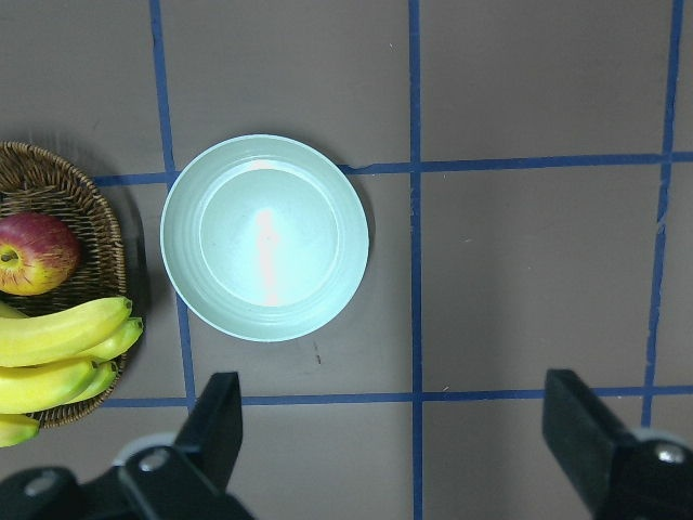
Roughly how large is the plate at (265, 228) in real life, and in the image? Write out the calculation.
True size ≈ 19.7 cm
Opposite edges: (189, 164), (338, 313)
Size in the image = √((338 - 189)² + (313 - 164)²) = 211 px
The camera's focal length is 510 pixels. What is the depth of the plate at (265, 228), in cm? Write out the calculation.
Distance = focal length · true size / size in the image = 510 · 19.7 / 211 = 47.6 cm
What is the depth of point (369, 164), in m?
0.49
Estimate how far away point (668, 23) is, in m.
0.46
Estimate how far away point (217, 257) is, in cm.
49.9
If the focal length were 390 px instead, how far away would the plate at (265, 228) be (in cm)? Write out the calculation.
Distance = focal length · true size / size in the image = 390 · 19.7 / 211 = 36.4 cm
